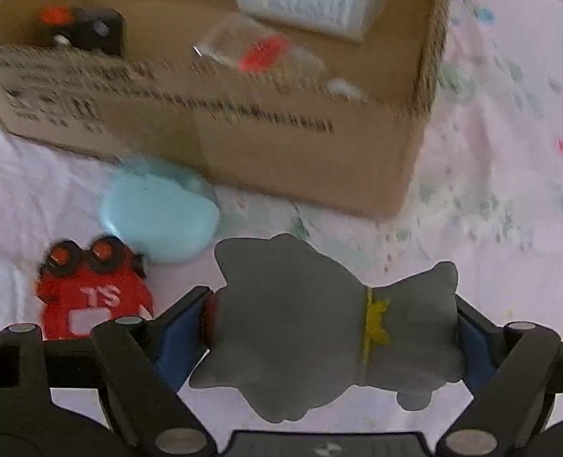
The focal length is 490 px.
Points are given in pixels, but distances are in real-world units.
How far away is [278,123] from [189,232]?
0.212 feet

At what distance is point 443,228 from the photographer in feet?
0.774

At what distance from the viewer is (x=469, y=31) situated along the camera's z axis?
0.315 metres

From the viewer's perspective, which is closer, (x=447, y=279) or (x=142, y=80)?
(x=447, y=279)

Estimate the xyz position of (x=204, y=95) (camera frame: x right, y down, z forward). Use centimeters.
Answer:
(-3.2, -5.3, 19.3)

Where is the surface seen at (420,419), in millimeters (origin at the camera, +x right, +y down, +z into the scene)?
(57, 81, 190)

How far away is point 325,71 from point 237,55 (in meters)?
0.043

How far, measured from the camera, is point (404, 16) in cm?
29.9

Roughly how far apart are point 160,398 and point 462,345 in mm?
75

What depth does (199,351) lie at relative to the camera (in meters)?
0.119

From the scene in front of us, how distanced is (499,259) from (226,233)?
0.135 m

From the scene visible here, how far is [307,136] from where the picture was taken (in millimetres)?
197

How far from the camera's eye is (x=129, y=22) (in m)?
0.302

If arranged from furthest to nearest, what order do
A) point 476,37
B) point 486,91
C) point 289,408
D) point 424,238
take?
point 476,37 → point 486,91 → point 424,238 → point 289,408

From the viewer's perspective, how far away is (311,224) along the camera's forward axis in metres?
0.239

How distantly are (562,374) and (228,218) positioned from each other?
183 mm

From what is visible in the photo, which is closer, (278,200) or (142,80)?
(142,80)

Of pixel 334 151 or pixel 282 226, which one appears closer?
pixel 334 151

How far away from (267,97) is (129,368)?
0.131 meters

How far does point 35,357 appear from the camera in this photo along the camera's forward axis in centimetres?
7.8

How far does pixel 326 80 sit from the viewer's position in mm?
215

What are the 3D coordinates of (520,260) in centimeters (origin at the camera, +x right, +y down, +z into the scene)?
(11.9, 1.8, 22.5)

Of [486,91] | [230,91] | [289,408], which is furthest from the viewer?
[486,91]
